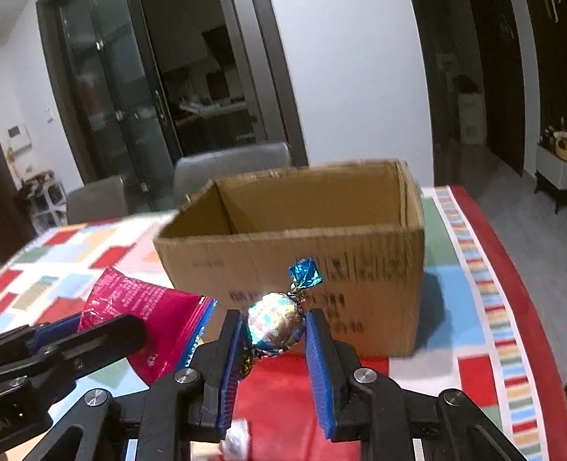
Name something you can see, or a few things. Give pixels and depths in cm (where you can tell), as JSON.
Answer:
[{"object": "pink packet", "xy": [141, 311], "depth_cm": 13.3}, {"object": "foil-wrapped candy", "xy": [276, 321], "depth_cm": 11.5}, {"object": "box", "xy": [299, 251]}]

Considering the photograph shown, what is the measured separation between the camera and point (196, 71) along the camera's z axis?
349.4 centimetres

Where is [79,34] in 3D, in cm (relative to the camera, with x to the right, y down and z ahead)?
(-132.1, -130.3, 134.8)

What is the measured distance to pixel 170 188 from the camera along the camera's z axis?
1823 millimetres

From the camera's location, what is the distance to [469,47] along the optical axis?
96.26 inches

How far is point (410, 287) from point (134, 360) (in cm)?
19.3

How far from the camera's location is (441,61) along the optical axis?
2.83 meters

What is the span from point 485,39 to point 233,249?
134.33 inches

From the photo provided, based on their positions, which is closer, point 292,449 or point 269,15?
point 292,449

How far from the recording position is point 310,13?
1054 millimetres

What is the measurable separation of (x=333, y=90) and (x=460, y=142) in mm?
2543

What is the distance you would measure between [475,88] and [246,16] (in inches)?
109.32

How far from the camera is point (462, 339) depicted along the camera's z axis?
10.38 inches

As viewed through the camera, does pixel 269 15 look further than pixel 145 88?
No

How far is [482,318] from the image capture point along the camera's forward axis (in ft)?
0.91

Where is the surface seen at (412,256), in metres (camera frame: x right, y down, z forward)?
(0.091, 0.018, 0.202)

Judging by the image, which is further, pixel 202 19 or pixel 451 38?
pixel 202 19

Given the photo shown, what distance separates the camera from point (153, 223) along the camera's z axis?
2.411ft
